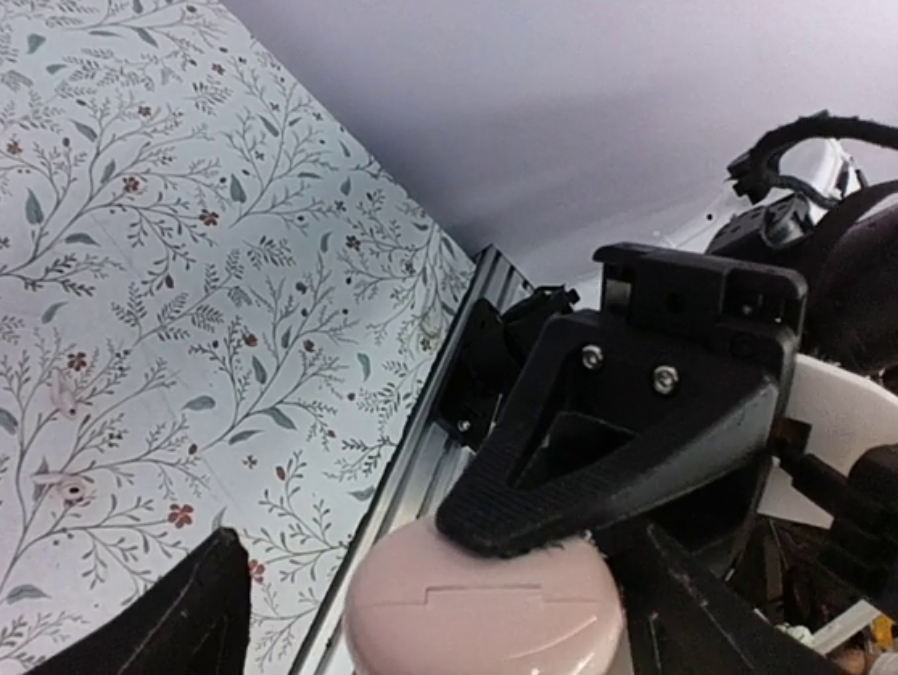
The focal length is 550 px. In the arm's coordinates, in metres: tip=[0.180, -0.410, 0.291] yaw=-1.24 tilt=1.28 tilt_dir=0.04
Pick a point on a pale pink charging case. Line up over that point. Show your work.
Pale pink charging case: at (432, 609)
Going straight down, the gripper lands at: (438, 558)
Offset right in the image ≈ -0.008 m
Offset up in the image ≈ -0.012 m
Image right, in the arm's axes = (cos(yaw), sin(yaw)) = (cos(-1.24), sin(-1.24)) = (0.325, -0.946)
Image up, in the arm's axes = (-sin(yaw), cos(yaw)) = (0.946, 0.325)
Move = offset right × image right + offset up × image up = -0.008 × (0.325, -0.946) + (-0.012) × (0.946, 0.325) = (-0.014, 0.004) m
Goal = tip + move = (0.180, -0.410) + (-0.014, 0.004) = (0.166, -0.406) m
Distance to move = √((-0.014)² + 0.004²) = 0.015 m
Lined up already (within 0.02 m)? 0.015 < 0.02, so yes
